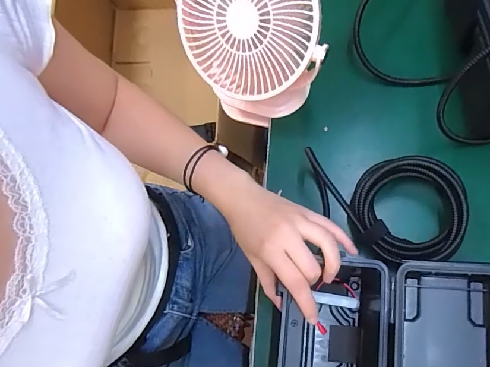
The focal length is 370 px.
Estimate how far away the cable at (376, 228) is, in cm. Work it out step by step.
Edge pixels: (321, 204), (468, 215)
Real size ≈ 16.2 cm
Size in the image = √((468 - 321)² + (215 - 204)²) = 147 px
Depth = focal length · real size / size in the image = 370 · 16.2 / 147 = 40.8 cm
